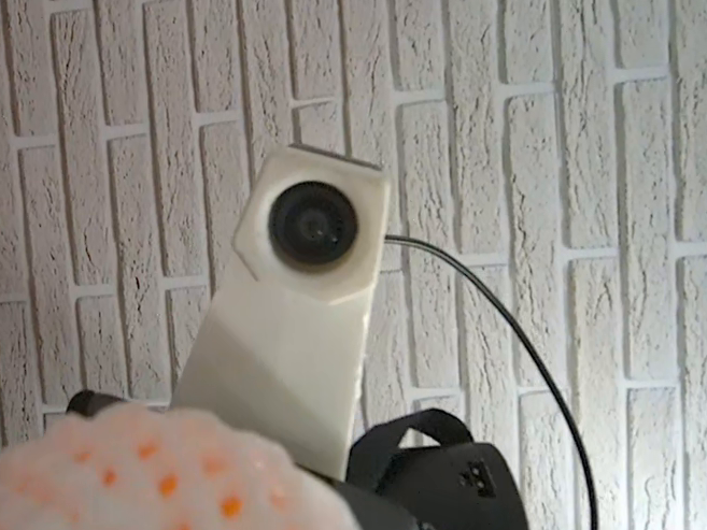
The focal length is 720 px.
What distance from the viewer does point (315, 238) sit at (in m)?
0.20

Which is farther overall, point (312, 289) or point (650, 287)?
point (650, 287)

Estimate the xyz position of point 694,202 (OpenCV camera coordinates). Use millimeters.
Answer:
(279, -54, 749)

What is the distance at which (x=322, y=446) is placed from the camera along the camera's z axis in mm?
189

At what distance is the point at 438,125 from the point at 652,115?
17.8 cm

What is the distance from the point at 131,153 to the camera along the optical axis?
0.66m

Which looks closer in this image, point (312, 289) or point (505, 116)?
point (312, 289)

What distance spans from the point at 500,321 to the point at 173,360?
30.5 cm

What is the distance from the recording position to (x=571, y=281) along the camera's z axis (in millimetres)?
744

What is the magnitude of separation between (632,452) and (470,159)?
0.29m

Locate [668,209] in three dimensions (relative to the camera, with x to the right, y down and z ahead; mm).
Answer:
(259, -49, 747)

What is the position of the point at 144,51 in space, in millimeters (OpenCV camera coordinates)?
(-194, -189, 652)

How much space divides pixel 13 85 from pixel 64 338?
23.9cm

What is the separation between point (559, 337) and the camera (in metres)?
0.75

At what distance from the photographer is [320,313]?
19.1 centimetres

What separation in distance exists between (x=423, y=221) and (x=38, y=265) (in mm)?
368

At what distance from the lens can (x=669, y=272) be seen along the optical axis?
0.76 meters

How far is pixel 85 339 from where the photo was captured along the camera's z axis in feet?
2.23

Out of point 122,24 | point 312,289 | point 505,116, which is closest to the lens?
point 312,289

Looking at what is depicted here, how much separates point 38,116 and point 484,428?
1.659ft

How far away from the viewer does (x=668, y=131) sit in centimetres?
73.7

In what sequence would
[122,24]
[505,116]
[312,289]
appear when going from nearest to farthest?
[312,289] → [122,24] → [505,116]

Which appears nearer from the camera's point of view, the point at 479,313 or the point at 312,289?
the point at 312,289
